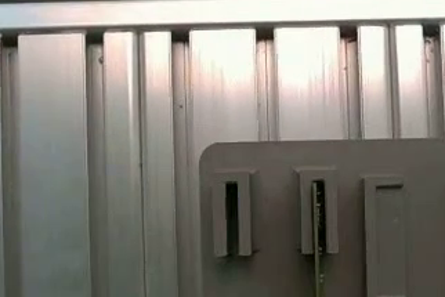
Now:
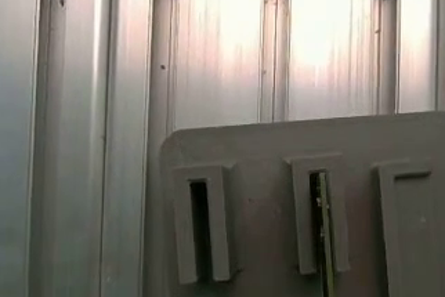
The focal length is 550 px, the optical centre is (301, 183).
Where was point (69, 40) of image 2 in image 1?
[110, 90]
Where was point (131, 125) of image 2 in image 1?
[161, 152]
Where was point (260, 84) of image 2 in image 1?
[257, 114]
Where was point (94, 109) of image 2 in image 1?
[132, 142]
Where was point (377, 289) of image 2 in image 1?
[355, 265]
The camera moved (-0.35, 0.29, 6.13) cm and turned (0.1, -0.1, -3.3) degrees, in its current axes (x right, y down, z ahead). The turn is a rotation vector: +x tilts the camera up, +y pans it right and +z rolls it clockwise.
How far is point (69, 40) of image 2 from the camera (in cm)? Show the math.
In image 1: (110, 90)
Lens distortion: small
Without the rotation = (110, 90) rotated by (-0.1, 0.1, 3.3) degrees = (117, 80)
Shift in x = 117 − 69 = 48 px
Pixels from centre = 117 − 301 = -184 px
Depth = (focal length × move right − pixels from centre × move ahead) / shift = (550 × (-0.35) − (-184) × 6.13) / 48 = (-192.5 − (-1127.92)) / 48 = 935.42 / 48 = 19.5 cm
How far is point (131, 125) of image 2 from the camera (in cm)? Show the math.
In image 1: (161, 152)
Lens distortion: small
Without the rotation = (161, 152) rotated by (-0.1, 0.1, 3.3) degrees = (164, 145)
Shift in x = 164 − 131 = 33 px
Pixels from centre = 164 − 301 = -137 px
Depth = (focal length × move right − pixels from centre × move ahead) / shift = (550 × (-0.35) − (-137) × 6.13) / 33 = (-192.5 − (-839.81)) / 33 = 647.31 / 33 = 19.6 cm
